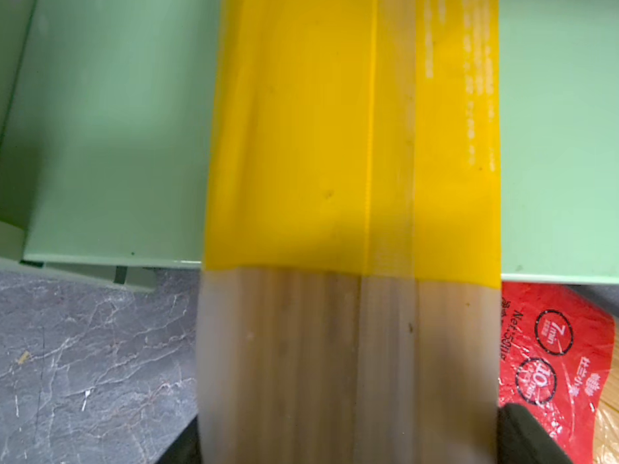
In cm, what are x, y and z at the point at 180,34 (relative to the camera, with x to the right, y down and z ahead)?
(-3.8, -5.7, 13.5)

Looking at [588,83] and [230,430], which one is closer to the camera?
[230,430]

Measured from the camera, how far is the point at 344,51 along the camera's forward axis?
104 millimetres

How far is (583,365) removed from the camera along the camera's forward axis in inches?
8.52

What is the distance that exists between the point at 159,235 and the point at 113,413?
0.148 m

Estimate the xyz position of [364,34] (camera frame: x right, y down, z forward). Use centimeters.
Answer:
(1.4, -4.6, 10.5)

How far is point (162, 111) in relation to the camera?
0.131 metres

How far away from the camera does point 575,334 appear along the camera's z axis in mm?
220

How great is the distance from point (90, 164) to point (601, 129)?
15.8 cm

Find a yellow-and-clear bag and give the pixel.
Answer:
(353, 84)

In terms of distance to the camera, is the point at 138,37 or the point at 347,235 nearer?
the point at 347,235

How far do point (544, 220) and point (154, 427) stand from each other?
0.204 m

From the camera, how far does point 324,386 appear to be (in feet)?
0.282

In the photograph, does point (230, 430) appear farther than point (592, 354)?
No

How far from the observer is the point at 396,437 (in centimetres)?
8.4

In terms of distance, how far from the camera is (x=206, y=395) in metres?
0.090

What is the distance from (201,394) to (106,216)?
2.33 inches

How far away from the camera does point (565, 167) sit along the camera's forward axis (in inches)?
5.22
